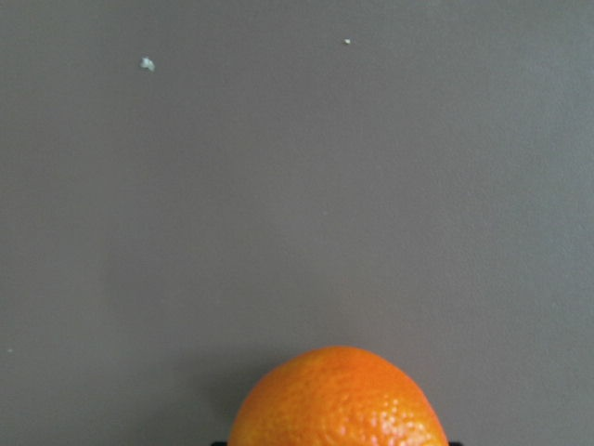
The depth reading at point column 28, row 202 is 18.8 centimetres.
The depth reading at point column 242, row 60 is 18.1 centimetres.
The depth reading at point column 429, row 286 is 17.2 centimetres.
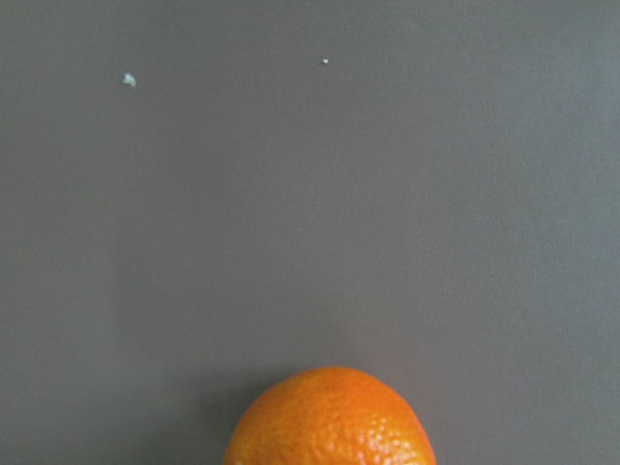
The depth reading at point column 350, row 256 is 18.4 centimetres.
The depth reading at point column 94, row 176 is 19.5 centimetres.
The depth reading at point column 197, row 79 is 19.2 centimetres.
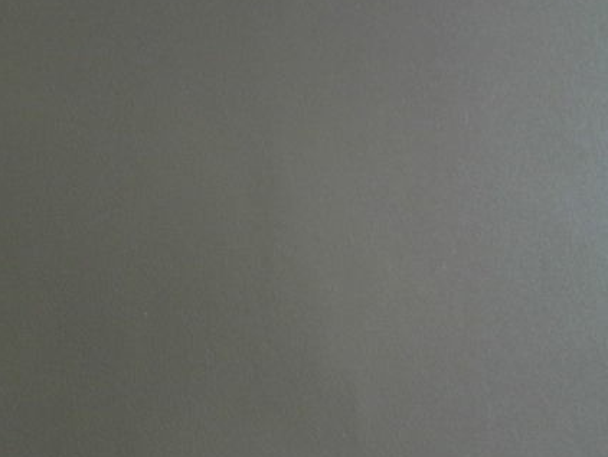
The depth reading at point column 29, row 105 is 20.7 centimetres.
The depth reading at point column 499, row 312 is 21.7 centimetres.
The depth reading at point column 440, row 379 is 21.3 centimetres.
